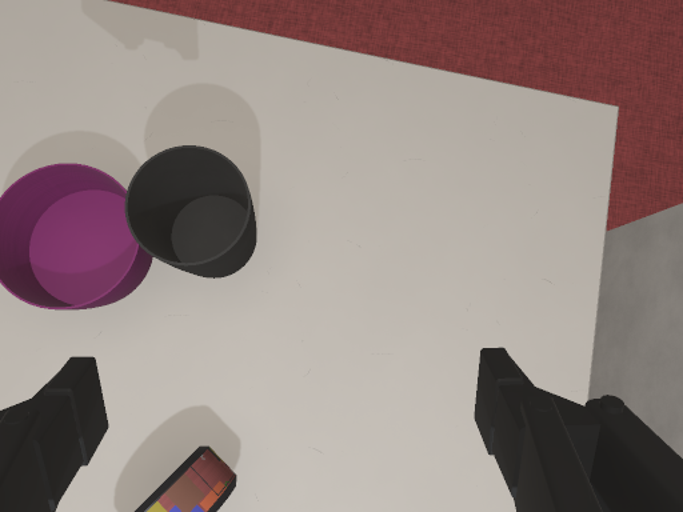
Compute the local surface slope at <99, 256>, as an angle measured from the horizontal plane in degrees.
approx. 0°
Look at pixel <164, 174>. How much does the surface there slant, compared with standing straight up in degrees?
approx. 2°
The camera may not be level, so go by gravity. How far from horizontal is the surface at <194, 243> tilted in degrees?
approx. 0°
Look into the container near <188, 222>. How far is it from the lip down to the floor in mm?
approx. 93 mm
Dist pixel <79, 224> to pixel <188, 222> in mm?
approx. 80 mm
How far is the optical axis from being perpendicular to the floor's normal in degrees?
approx. 80°
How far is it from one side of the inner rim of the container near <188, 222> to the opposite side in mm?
approx. 70 mm
